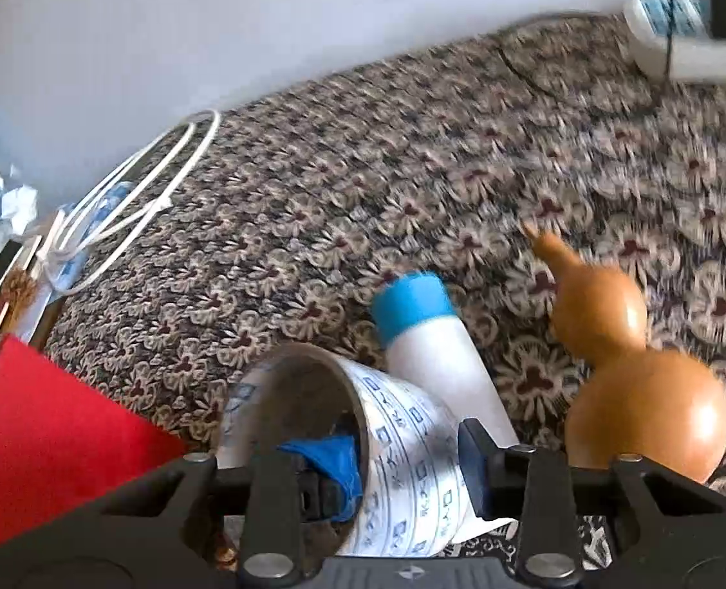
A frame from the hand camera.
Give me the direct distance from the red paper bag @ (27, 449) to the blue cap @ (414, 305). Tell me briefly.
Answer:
Best guess: 19.1 centimetres.
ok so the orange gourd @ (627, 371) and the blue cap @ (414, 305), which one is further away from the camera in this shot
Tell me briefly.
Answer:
The blue cap, by depth.
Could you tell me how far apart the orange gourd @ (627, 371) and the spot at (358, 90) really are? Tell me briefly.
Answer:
About 36.9 centimetres, straight-line.
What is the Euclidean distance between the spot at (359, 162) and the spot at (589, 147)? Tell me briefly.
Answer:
Roughly 16.4 centimetres in a straight line.
